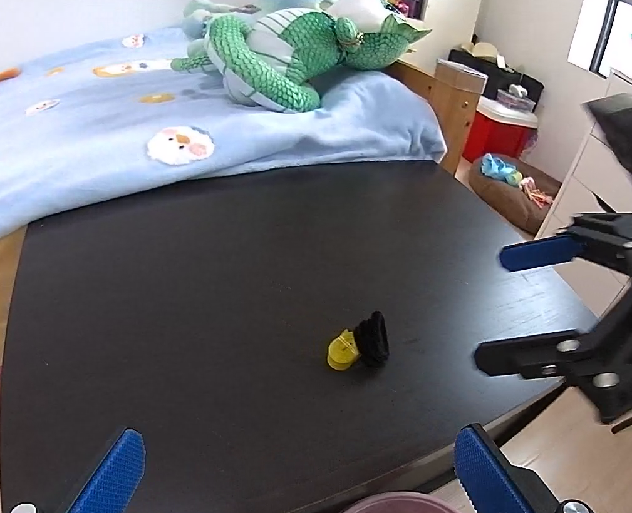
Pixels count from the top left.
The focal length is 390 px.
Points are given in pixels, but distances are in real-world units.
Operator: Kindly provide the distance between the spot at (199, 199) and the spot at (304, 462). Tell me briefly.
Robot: Somewhere around 12.3 in.
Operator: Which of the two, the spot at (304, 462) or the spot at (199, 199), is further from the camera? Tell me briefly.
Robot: Farther: the spot at (199, 199)
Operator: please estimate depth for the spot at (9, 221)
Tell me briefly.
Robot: 13.8 in.
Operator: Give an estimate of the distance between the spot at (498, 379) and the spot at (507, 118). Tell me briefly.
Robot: Close to 59.3 in.
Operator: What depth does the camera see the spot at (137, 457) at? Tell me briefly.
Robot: Roughly 3.6 in.
